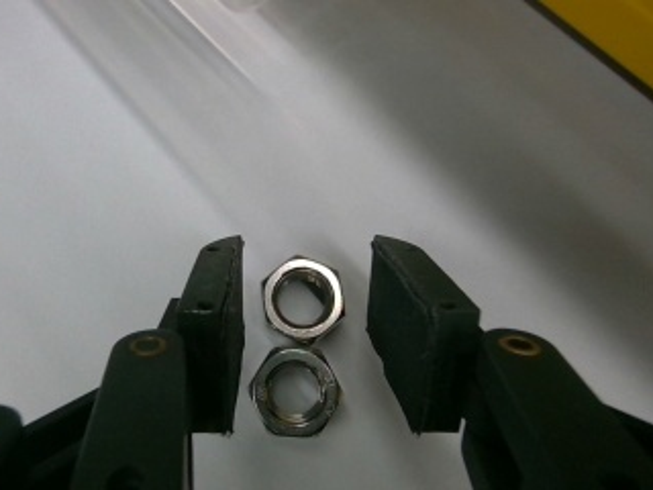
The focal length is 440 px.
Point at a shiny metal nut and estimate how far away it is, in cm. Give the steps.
Position in the image: (303, 423)
Edges: (274, 349), (316, 433)
Size in the image = sqrt((316 - 274)^2 + (433 - 349)^2) = 94 px
Real size: about 2.3 cm
Depth = focal length * real size / size in the image = 440 * 2.3 / 94 = 10.8 cm
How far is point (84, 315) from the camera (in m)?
0.127
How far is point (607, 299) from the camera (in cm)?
11.7
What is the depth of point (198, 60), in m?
0.143
